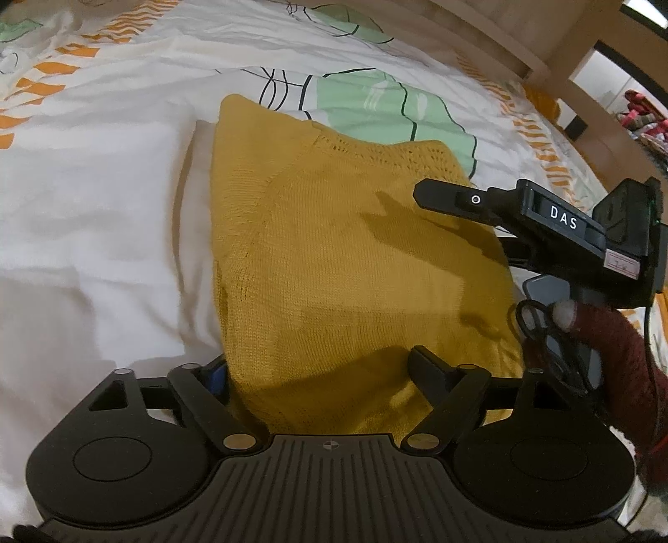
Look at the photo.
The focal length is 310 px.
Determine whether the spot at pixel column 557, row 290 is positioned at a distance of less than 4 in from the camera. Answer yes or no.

No

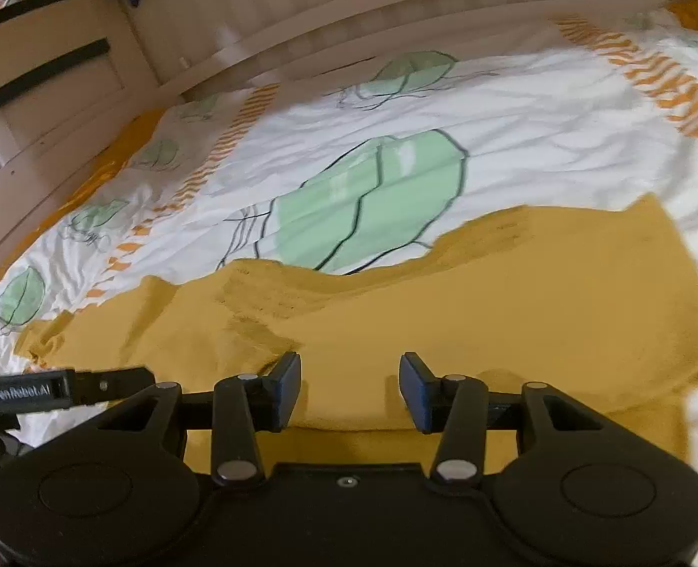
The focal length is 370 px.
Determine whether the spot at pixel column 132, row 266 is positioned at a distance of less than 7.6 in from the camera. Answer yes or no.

No

